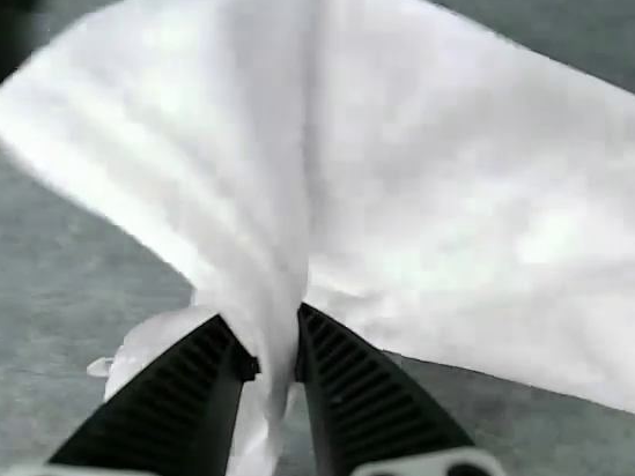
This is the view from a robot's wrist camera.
The camera sees the white shirt seen at <460, 224> at a depth of 20 centimetres.
Measured from the camera, the point at <429, 148> is 19 centimetres away.
Comparing the point at <595, 269> and the point at <538, 450>, the smaller distance from the camera belongs to the point at <595, 269>.
The camera is separated from the point at <22, 184> by 20 centimetres.
